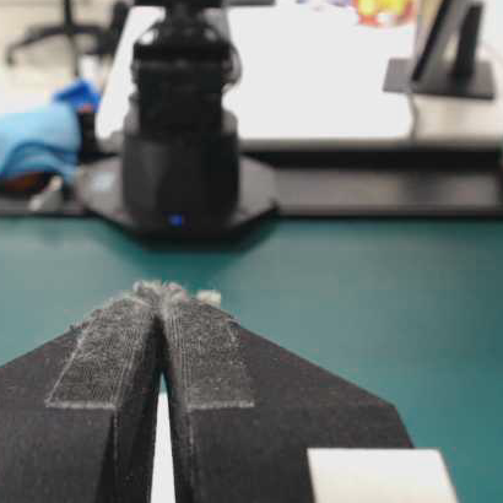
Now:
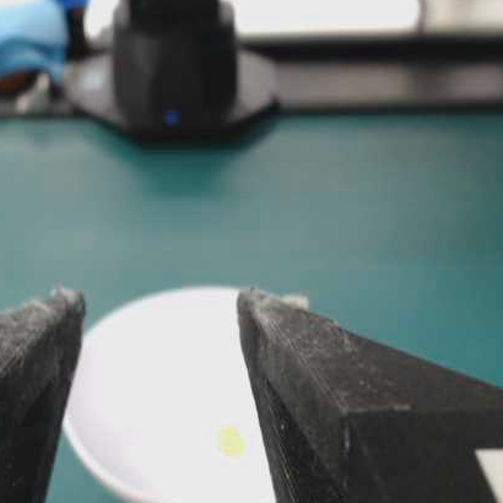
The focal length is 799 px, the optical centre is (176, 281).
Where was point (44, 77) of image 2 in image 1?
[57, 179]
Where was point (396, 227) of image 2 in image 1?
[389, 332]
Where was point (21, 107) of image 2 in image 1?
[34, 206]
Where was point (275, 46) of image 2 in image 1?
[275, 153]
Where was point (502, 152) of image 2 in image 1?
[490, 261]
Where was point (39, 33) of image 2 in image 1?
[54, 137]
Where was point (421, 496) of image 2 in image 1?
on the gripper
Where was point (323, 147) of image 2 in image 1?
[320, 252]
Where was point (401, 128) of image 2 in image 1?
[394, 234]
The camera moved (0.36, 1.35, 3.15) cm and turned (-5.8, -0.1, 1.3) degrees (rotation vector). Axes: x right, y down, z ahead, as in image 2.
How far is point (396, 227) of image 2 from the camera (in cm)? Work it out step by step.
Match in image 1: (389, 332)
Lens distortion: small
With the camera's turn undone = (389, 332) rotated by (5.8, 0.1, -1.3) degrees = (390, 246)
Shift in y = 246 - 227 = 19 px
Pixels from centre = 246 - 281 = -35 px
Depth = (focal length × move down - pixels from centre × move ahead) / shift = (799 × 1.35 - (-35) × 3.15) / 19 = (1078.65 - (-110.25)) / 19 = 1188.9 / 19 = 62.6 cm
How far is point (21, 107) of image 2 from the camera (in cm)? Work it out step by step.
Match in image 1: (34, 206)
Lens distortion: small
With the camera's turn undone = (34, 206) rotated by (5.8, 0.1, -1.3) degrees = (31, 127)
Shift in y = 127 - 107 = 20 px
Pixels from centre = 127 - 281 = -154 px
Depth = (focal length × move down - pixels from centre × move ahead) / shift = (799 × 1.35 - (-154) × 3.15) / 20 = (1078.65 - (-485.1)) / 20 = 1563.75 / 20 = 78.2 cm
